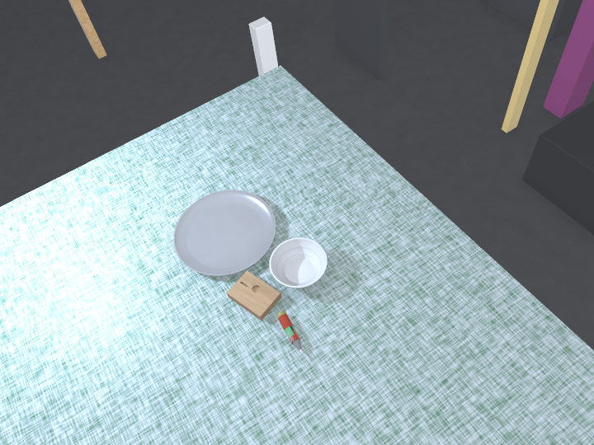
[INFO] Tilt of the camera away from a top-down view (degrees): 36
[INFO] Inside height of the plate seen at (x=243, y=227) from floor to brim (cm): 1.3
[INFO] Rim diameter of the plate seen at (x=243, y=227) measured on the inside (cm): 20.7
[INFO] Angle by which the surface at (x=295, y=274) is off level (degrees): 0
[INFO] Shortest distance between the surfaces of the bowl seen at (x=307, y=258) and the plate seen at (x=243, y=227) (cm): 2.5
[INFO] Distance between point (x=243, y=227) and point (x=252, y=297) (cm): 17.3
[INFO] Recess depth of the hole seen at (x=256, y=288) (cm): 0.5
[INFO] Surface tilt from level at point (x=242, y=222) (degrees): 0
